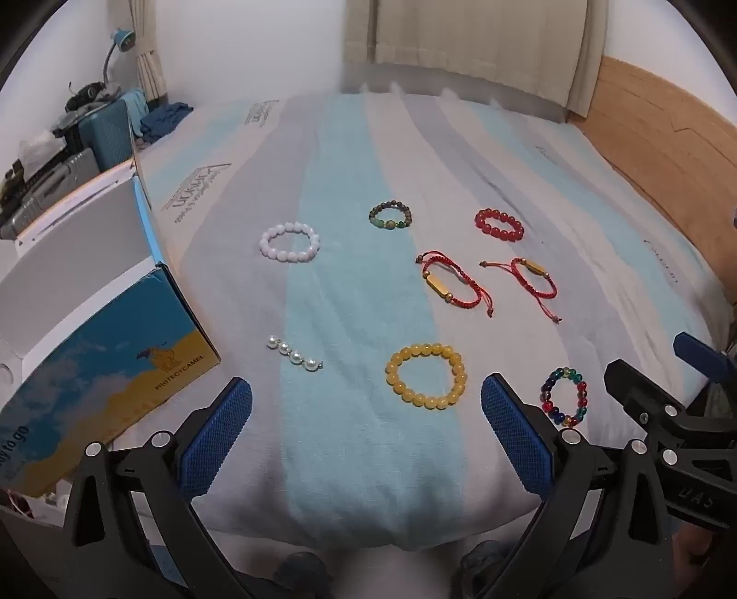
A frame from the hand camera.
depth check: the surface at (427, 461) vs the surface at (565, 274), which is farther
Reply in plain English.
That would be the surface at (565, 274).
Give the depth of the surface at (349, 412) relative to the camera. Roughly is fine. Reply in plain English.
Maybe 21 centimeters.
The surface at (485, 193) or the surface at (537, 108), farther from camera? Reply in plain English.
The surface at (537, 108) is further.
